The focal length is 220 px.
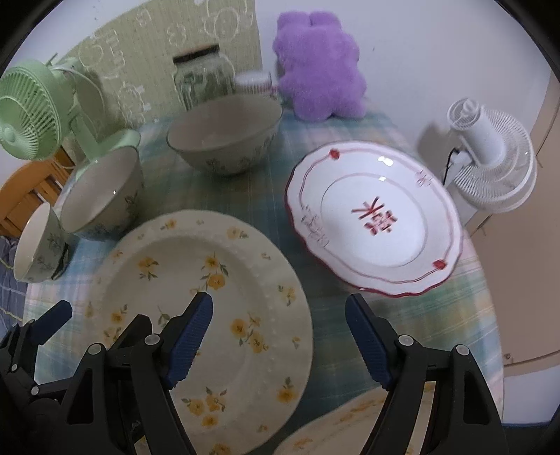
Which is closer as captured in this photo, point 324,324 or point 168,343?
point 168,343

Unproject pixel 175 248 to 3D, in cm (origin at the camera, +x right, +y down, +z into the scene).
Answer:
(-8.9, 0.8, 17.3)

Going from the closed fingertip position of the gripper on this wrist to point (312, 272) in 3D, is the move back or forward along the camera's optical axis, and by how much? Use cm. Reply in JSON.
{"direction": "forward", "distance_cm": 4.9}

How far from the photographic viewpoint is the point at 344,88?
24.7 centimetres

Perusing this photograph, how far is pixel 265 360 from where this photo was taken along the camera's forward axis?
4.85 inches

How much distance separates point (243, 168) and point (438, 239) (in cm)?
20.5

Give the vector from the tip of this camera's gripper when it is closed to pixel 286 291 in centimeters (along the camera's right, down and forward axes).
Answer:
(0.4, -0.2, 1.1)

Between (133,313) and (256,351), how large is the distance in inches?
4.69

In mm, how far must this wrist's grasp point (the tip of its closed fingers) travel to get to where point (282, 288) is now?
12

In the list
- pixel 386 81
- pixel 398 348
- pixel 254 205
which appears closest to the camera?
pixel 398 348

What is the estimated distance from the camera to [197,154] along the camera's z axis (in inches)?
6.73

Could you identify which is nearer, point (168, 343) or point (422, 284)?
point (168, 343)

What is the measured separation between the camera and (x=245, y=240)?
160mm

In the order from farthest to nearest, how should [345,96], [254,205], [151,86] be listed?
[151,86]
[345,96]
[254,205]

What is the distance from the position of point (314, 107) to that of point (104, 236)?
32.0 cm

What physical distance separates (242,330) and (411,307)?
141 mm

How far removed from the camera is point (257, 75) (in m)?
0.258

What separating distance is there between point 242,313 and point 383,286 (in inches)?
4.10

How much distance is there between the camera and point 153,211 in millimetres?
226

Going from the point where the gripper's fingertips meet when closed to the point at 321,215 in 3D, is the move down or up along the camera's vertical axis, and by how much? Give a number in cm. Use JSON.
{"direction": "up", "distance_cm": 5.9}

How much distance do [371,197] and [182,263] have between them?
7.69 inches

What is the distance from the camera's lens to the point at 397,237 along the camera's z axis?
7.23 inches

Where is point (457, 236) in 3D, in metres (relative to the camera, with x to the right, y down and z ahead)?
(0.167, -0.003, 0.150)

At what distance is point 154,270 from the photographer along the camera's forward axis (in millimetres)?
172

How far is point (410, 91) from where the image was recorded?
349 millimetres

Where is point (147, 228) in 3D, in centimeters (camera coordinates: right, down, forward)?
(-12.0, -1.1, 17.2)

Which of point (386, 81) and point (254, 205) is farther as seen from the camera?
point (386, 81)
